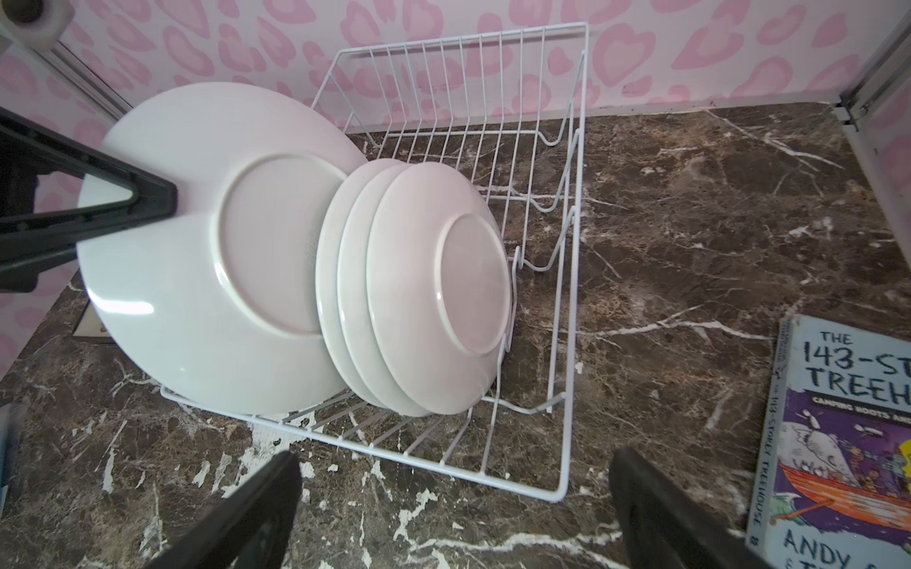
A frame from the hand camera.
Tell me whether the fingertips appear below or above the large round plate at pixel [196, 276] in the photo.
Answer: The fingertips appear below the large round plate at pixel [196, 276] in the photo.
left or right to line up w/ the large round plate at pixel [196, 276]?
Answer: Pretty sure it's left.
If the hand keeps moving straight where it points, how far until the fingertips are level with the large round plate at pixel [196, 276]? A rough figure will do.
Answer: Close to 3 inches.
